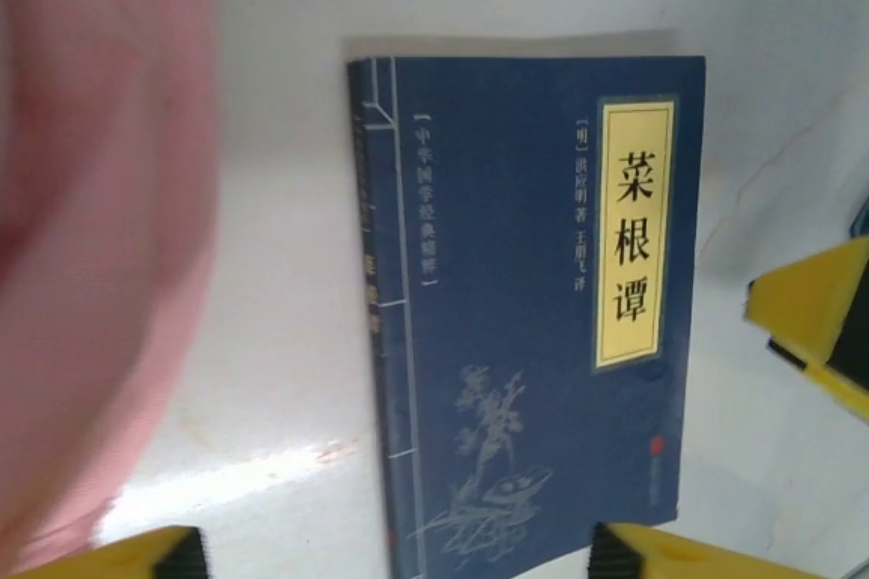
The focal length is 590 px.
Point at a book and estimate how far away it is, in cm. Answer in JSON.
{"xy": [529, 185], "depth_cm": 18.6}
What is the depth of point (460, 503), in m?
0.206
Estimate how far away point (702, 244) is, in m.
0.258
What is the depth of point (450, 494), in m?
0.203
